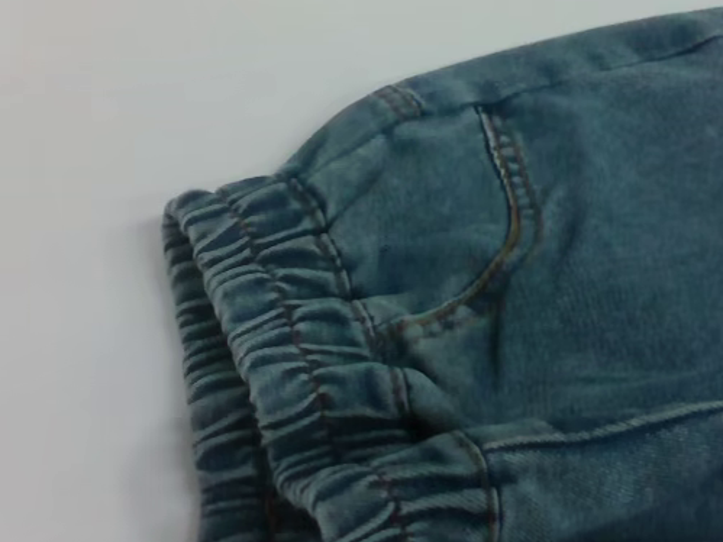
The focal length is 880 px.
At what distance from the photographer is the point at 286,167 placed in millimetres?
311

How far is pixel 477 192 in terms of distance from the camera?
12.26 inches

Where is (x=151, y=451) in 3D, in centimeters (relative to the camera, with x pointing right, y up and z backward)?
(-6.0, -5.2, -25.3)

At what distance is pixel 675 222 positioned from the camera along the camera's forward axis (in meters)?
0.312

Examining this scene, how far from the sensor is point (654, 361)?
0.910 ft

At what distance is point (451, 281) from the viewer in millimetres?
288

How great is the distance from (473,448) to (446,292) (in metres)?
0.058

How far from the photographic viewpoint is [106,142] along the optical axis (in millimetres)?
316

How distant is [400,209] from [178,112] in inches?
3.61

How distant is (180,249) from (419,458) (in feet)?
0.346

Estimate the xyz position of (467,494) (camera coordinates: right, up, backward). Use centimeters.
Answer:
(2.9, -6.1, -23.7)

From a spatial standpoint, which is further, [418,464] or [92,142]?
[92,142]

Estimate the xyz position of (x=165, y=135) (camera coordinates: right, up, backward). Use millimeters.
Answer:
(-70, 49, -321)

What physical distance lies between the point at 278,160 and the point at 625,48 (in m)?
0.151

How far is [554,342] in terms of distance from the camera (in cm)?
27.8

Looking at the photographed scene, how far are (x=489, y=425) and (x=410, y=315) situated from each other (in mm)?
44

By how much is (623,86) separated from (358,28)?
10.7cm

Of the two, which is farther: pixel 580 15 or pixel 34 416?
pixel 580 15

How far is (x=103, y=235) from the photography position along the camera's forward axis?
294 mm

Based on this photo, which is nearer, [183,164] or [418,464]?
[418,464]

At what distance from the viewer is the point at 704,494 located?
252 millimetres
